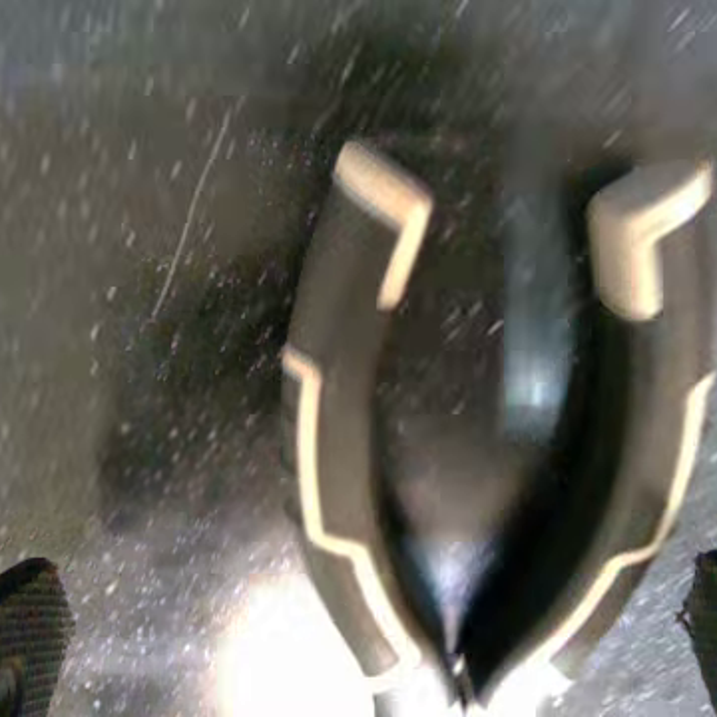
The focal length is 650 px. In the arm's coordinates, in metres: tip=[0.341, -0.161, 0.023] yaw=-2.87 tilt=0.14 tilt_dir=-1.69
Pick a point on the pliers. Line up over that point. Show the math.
Pliers: at (339, 459)
Where the gripper would land: (365, 571)
Offset right in the picture ≈ -0.005 m
Offset up in the picture ≈ 0.020 m
Picture right, in the arm's axes = (cos(yaw), sin(yaw)) = (cos(-2.87), sin(-2.87)) = (-0.963, -0.268)
Picture up, in the arm's axes = (-sin(yaw), cos(yaw)) = (0.268, -0.963)
Move = offset right * picture right + offset up * picture up = -0.005 * (-0.963, -0.268) + 0.020 * (0.268, -0.963) = (0.010, -0.018) m
Goal = tip + move = (0.341, -0.161) + (0.010, -0.018) = (0.351, -0.179) m
Distance to move = sqrt(0.010^2 + (-0.018)^2) = 0.021 m
Lined up before the move (within 0.02 m)? 0.021 >= 0.02, so no
